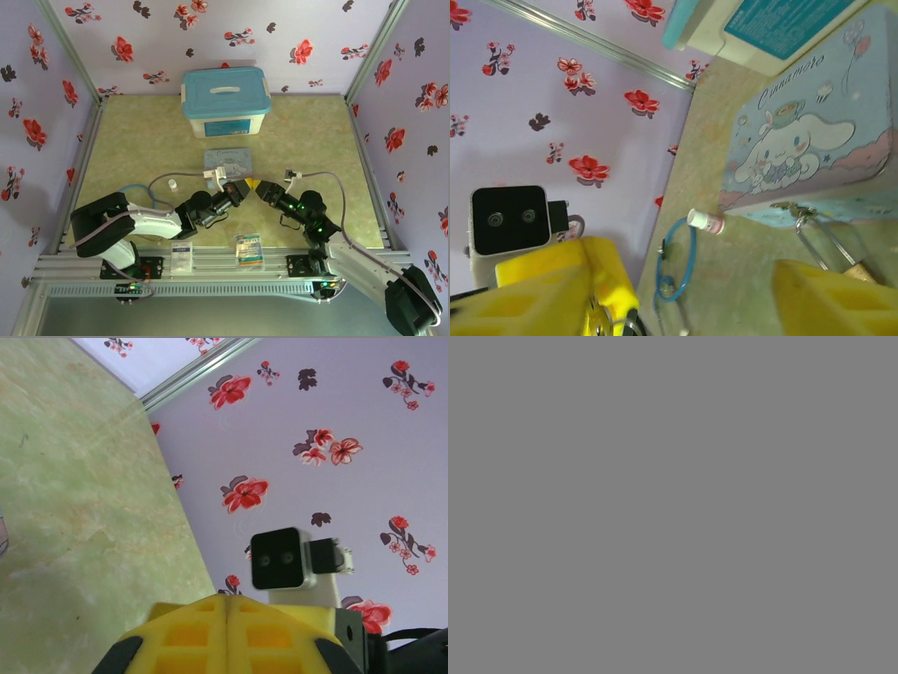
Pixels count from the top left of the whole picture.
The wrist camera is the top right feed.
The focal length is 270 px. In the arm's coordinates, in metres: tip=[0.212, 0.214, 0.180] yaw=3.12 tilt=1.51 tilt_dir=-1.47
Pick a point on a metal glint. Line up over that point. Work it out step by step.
Metal glint: pixel (595, 316)
Going straight down, the gripper lands at: (879, 334)
Gap right in the picture ≈ -0.033 m
Gap up in the picture ≈ -0.003 m
Picture right, in the arm's axes = (cos(yaw), sin(yaw)) = (cos(3.12), sin(3.12)) = (-1.000, 0.022)
Picture up, in the arm's axes = (-sin(yaw), cos(yaw)) = (-0.022, -1.000)
Move = gap right × picture right + gap up × picture up = -0.033 × (-1.000, 0.022) + (-0.003) × (-0.022, -1.000) = (0.033, 0.002) m
Goal = tip + move = (0.212, 0.214) + (0.033, 0.002) = (0.245, 0.216) m
Length of the move = √(0.033² + 0.002²) = 0.033 m
Lined up before moving (within 0.02 m)? 0.033 ≥ 0.02, so no
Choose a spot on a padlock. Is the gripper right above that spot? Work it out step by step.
Padlock: pixel (858, 272)
Going straight down, the gripper lands at: (879, 334)
Gap right in the picture ≈ -0.024 m
Gap up in the picture ≈ 0.067 m
Picture right, in the arm's axes = (cos(yaw), sin(yaw)) = (cos(3.12), sin(3.12)) = (-1.000, 0.022)
Picture up, in the arm's axes = (-sin(yaw), cos(yaw)) = (-0.022, -1.000)
Move = gap right × picture right + gap up × picture up = -0.024 × (-1.000, 0.022) + 0.067 × (-0.022, -1.000) = (0.023, -0.068) m
Goal = tip + move = (0.212, 0.214) + (0.023, -0.068) = (0.235, 0.146) m
Length of the move = √(0.023² + (-0.068)²) = 0.072 m
Lined up (within 0.02 m)? 0.072 ≥ 0.02, so no
